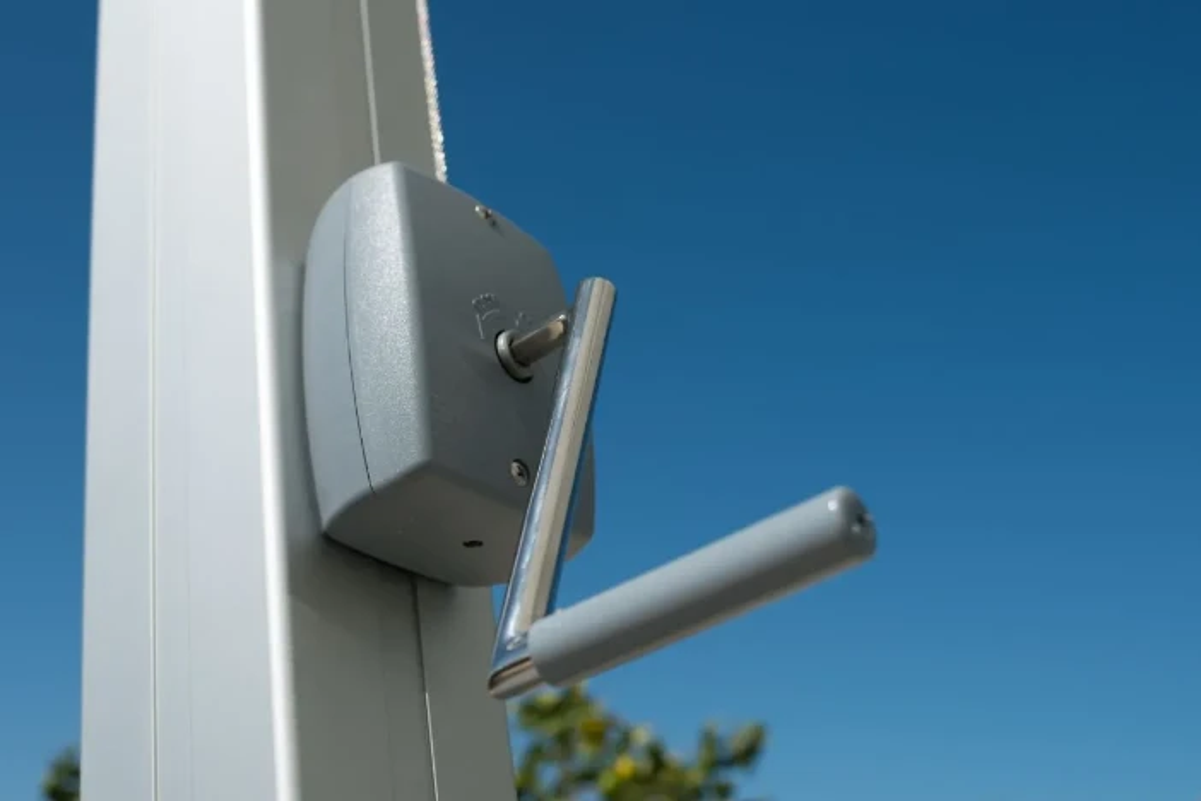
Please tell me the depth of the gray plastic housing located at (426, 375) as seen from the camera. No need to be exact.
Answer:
662 mm
